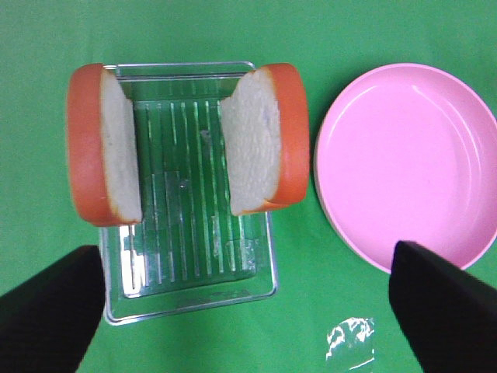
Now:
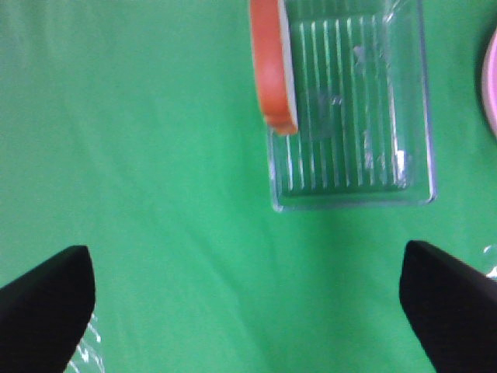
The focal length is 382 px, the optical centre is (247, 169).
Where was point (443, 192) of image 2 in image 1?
[288, 278]
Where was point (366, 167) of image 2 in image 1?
[215, 255]
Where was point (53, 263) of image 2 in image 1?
on the gripper
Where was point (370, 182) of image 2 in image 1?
[219, 270]
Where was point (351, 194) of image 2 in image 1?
[199, 287]
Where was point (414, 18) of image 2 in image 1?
hidden
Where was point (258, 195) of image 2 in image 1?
hidden
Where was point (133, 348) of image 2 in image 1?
out of view
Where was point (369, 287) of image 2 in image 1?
out of view
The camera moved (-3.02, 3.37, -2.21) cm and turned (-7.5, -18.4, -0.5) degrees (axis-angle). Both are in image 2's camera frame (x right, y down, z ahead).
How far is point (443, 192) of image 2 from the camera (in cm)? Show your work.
In image 1: (288, 278)
Lens distortion: small
Without the rotation = (288, 278) rotated by (7.5, 18.4, 0.5) degrees = (417, 233)
Shift in y = 233 - 192 = 41 px
Pixels from centre = 233 - 169 = 64 px
Depth = (focal length * move down - pixels from centre * move ahead) / shift = (382 * 3.37 - 64 * (-2.21)) / 41 = (1287.34 - (-141.44)) / 41 = 1428.78 / 41 = 34.8 cm
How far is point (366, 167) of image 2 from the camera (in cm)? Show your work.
In image 1: (215, 255)
Lens distortion: small
Without the rotation = (215, 255) rotated by (7.5, 18.4, 0.5) degrees = (339, 205)
Shift in y = 205 - 167 = 38 px
Pixels from centre = 205 - 169 = 36 px
Depth = (focal length * move down - pixels from centre * move ahead) / shift = (382 * 3.37 - 36 * (-2.21)) / 38 = (1287.34 - (-79.56)) / 38 = 1366.9 / 38 = 36.0 cm
